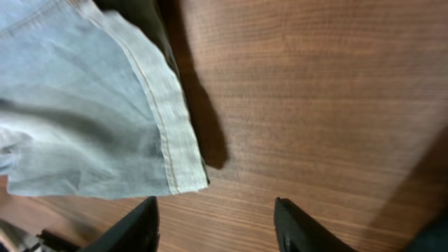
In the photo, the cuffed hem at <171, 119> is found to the left of the gripper.
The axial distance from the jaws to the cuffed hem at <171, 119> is 9.0 centimeters.
